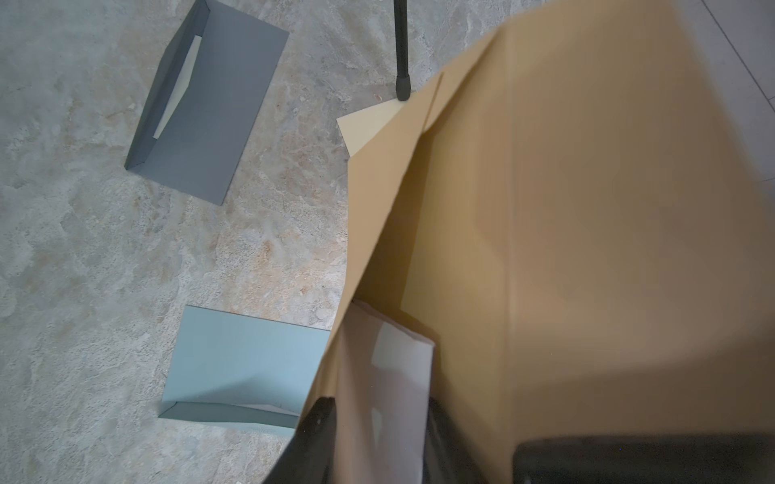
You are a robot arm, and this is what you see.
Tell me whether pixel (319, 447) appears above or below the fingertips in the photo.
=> below
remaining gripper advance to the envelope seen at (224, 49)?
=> about 12.7 inches
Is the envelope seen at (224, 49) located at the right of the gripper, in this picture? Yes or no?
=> no
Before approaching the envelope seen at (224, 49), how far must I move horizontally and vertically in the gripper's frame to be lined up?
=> left: 7.0 inches, then up: 5.8 inches
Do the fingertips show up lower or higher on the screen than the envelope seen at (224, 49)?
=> lower
